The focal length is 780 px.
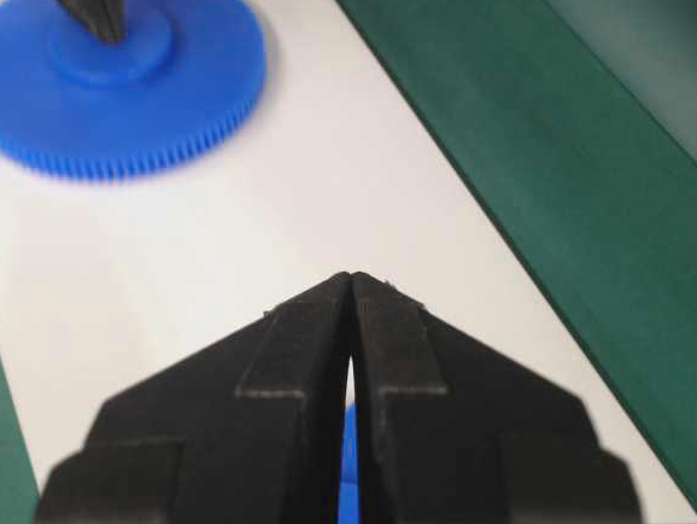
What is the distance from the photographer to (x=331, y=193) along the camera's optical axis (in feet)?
1.249

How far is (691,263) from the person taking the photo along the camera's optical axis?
1.199 ft

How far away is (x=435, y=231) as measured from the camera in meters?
0.368

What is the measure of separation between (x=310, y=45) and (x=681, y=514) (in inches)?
11.78

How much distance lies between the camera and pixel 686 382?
33.6 centimetres

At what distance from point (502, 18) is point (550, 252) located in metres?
0.159

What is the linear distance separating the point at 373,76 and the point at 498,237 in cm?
12.0

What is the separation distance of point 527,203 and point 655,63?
0.394ft

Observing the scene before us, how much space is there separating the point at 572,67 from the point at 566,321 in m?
0.161

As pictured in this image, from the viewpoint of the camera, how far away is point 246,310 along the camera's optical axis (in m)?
0.354

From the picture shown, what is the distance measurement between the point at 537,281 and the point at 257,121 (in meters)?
0.165

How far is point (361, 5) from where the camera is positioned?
461 millimetres

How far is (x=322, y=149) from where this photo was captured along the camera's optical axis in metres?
0.396

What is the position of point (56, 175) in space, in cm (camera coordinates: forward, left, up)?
(40.4, 15.0, 4.4)

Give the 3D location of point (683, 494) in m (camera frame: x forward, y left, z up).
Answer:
(0.313, -0.135, -0.094)

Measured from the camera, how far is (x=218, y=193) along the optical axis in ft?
1.272

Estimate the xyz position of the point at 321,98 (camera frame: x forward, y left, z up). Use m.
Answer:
(0.415, 0.014, 0.086)

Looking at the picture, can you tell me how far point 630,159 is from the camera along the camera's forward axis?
400 millimetres
